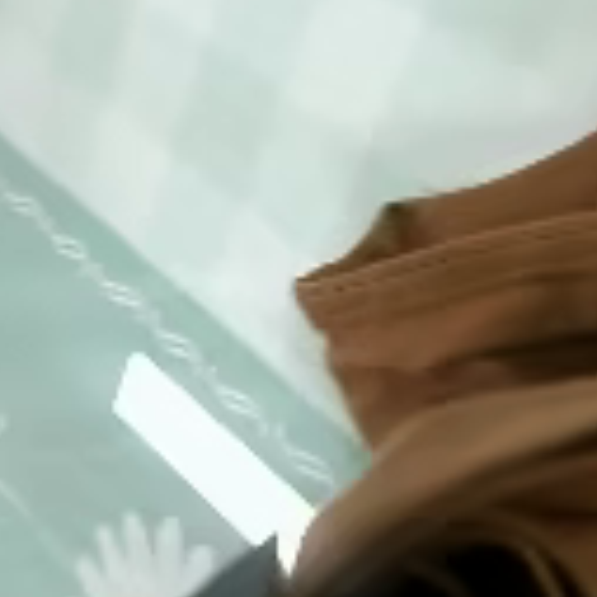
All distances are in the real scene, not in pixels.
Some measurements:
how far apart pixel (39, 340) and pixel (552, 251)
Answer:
23.4 centimetres
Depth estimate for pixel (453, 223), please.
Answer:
28.2 centimetres
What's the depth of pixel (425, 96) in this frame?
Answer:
28.8 centimetres
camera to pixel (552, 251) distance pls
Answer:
25.8 centimetres
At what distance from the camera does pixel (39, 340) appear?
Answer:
42.4 centimetres
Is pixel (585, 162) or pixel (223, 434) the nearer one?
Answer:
pixel (585, 162)
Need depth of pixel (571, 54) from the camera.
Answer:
25.8 centimetres
